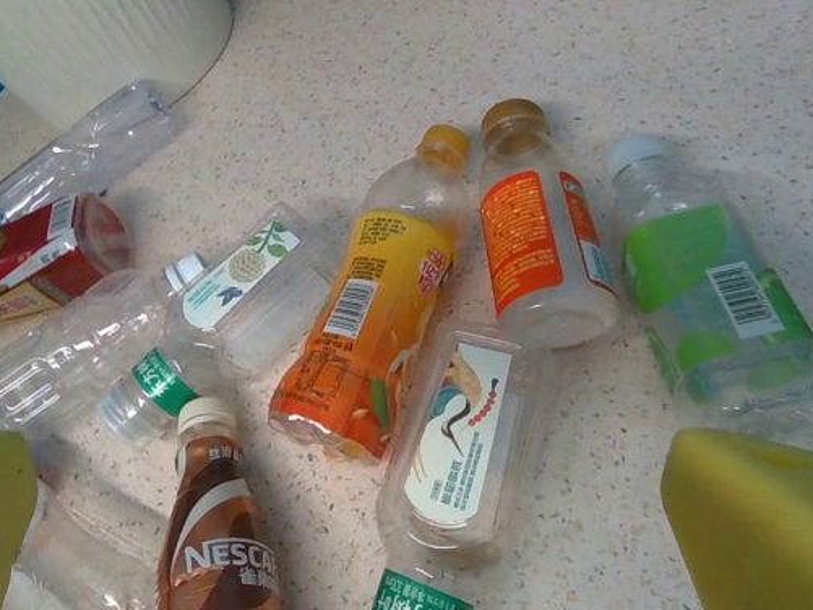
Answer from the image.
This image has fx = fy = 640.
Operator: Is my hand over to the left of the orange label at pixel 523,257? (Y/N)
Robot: Y
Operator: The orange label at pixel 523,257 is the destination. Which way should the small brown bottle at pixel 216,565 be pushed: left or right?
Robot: right
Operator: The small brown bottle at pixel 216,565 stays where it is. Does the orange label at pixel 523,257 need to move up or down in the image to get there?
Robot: down
